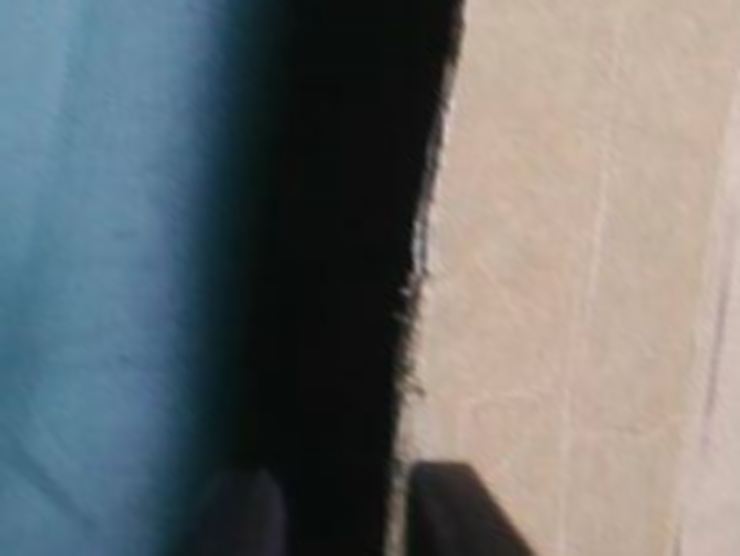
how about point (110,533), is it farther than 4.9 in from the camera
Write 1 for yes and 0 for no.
1
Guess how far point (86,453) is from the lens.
Approximately 8.2 in.
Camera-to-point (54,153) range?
Approximately 7.8 in.
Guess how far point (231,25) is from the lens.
Approximately 8.2 in.
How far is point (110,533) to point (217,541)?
Approximately 4.5 in.
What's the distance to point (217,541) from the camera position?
Approximately 4.0 in.
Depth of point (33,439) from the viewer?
Approximately 8.0 in.
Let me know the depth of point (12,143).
Approximately 7.7 in.
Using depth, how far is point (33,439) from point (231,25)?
Approximately 2.8 in.
